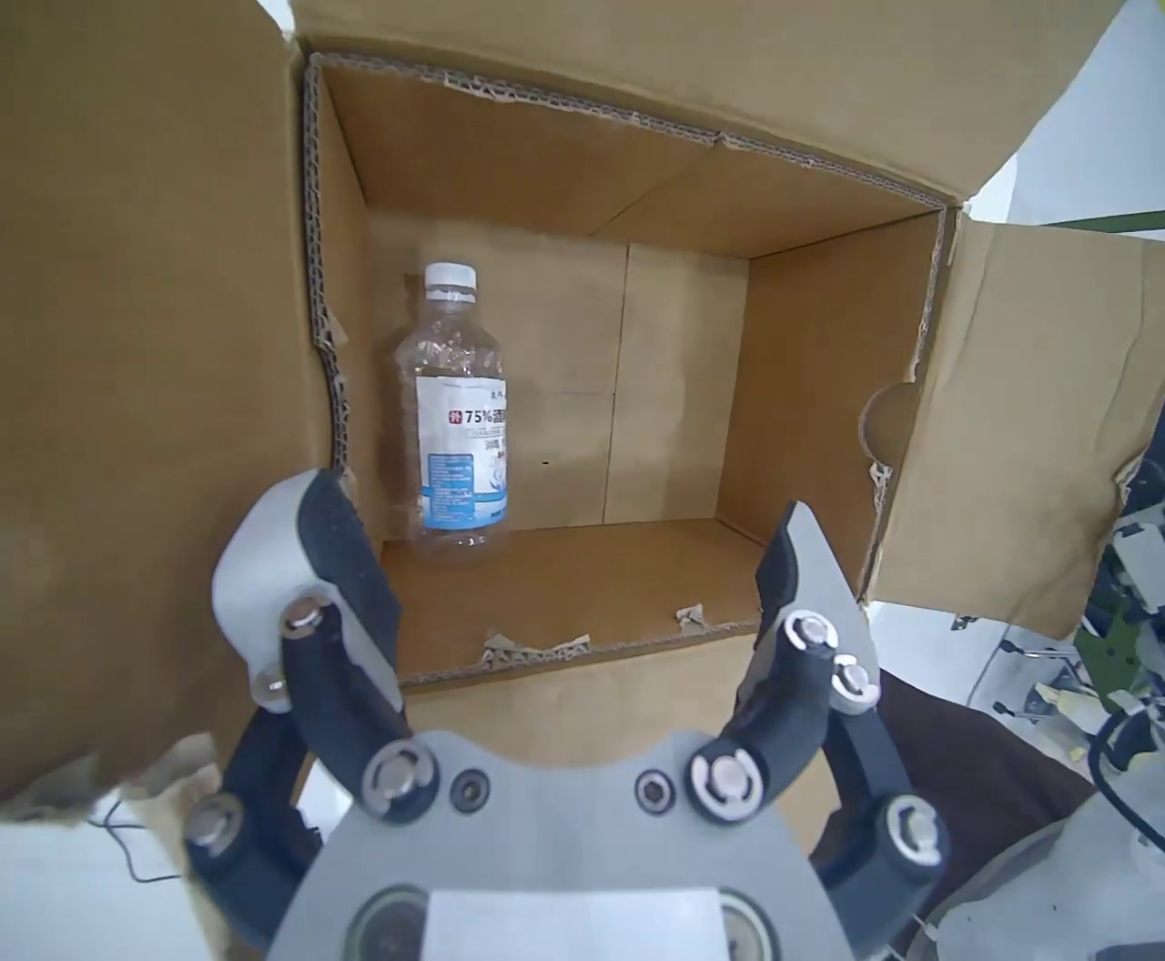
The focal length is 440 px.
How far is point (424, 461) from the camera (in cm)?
25.3
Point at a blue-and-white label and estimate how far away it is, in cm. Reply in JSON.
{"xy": [459, 411], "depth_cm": 24.9}
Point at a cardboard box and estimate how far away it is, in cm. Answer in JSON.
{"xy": [657, 185], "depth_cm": 21.4}
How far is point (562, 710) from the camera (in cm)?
21.2
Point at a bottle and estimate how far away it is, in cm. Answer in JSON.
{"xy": [450, 365], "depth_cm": 24.6}
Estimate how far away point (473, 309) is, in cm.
27.1
